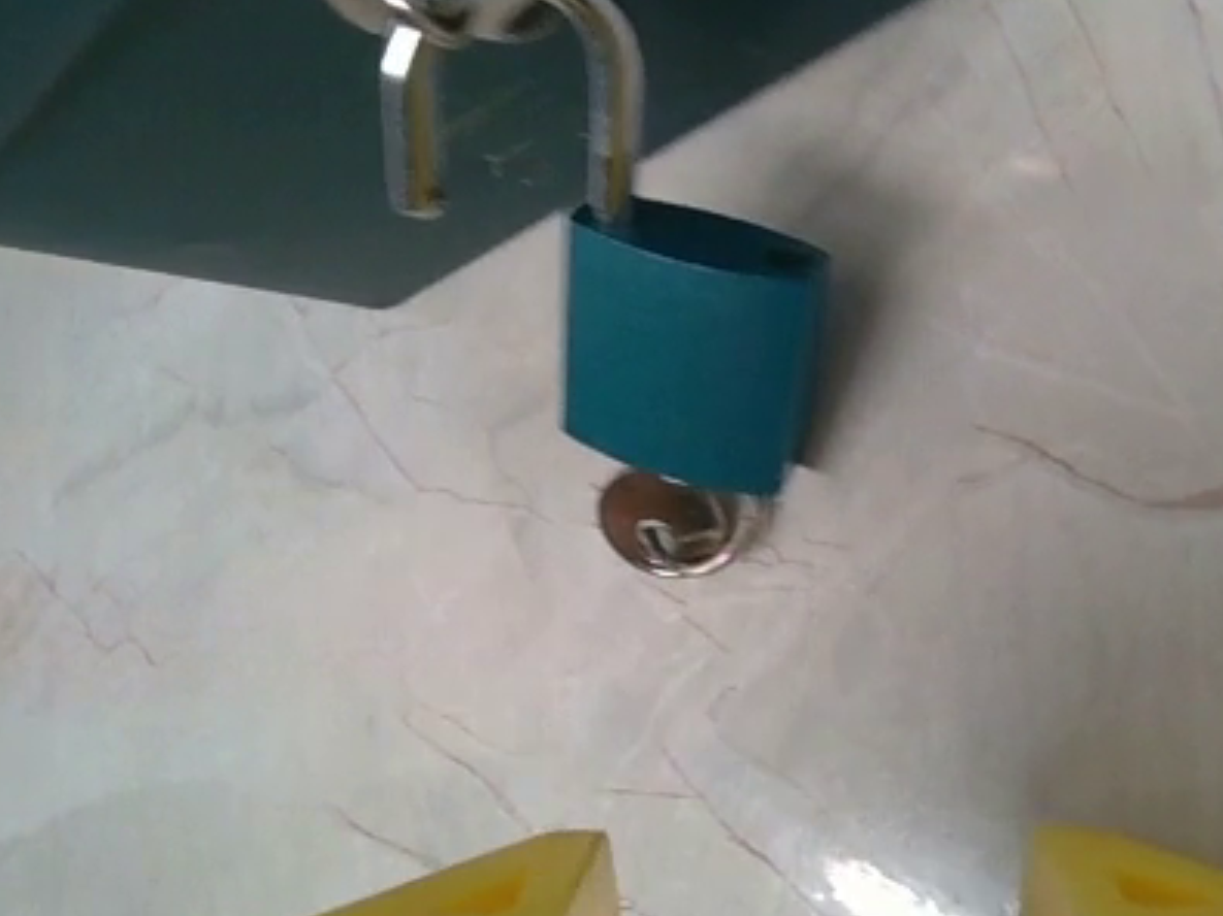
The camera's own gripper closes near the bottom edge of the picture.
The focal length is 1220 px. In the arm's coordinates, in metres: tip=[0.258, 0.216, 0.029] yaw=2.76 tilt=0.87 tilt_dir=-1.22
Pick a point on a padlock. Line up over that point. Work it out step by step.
Padlock: pixel (695, 345)
Going straight down, the gripper lands at: (962, 850)
Offset right in the picture: about -0.014 m
Offset up in the picture: about 0.045 m
Picture right, in the arm's axes = (cos(yaw), sin(yaw)) = (cos(2.76), sin(2.76)) = (-0.928, 0.372)
Picture up, in the arm's axes = (-sin(yaw), cos(yaw)) = (-0.372, -0.928)
Move = offset right * picture right + offset up * picture up = -0.014 * (-0.928, 0.372) + 0.045 * (-0.372, -0.928) = (-0.004, -0.047) m
Target = tip + move = (0.258, 0.216) + (-0.004, -0.047) = (0.254, 0.169) m
Length of the move = sqrt((-0.004)^2 + (-0.047)^2) = 0.047 m
Lined up before moving (within 0.02 m)? 0.047 >= 0.02, so no
